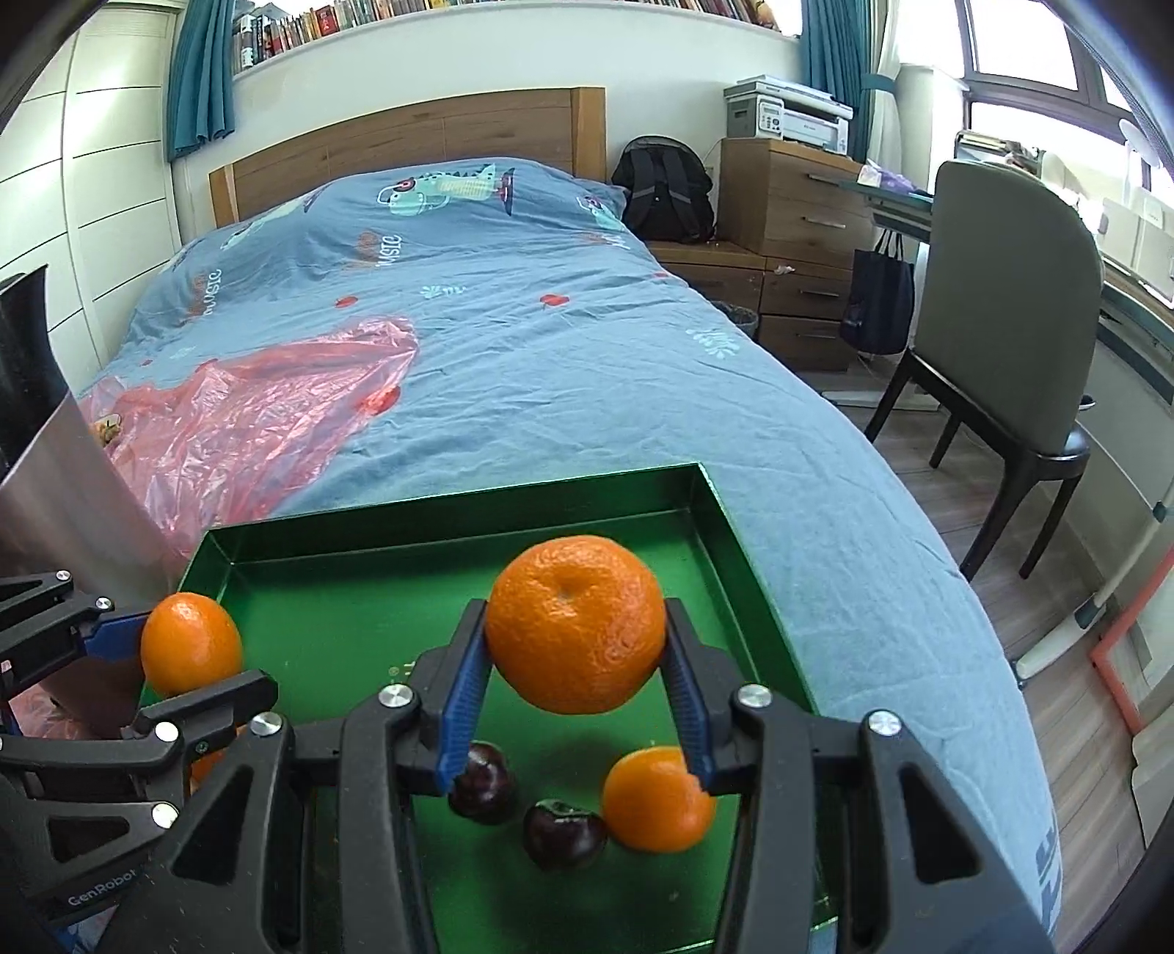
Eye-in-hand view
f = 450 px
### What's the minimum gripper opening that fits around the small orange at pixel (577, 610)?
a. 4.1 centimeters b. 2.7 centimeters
a.

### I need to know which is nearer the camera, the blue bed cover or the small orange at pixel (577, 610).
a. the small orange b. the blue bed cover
a.

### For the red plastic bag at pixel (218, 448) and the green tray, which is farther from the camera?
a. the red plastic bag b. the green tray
a.

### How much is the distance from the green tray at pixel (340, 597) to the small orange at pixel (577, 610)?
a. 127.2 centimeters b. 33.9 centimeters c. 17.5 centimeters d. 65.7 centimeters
c.

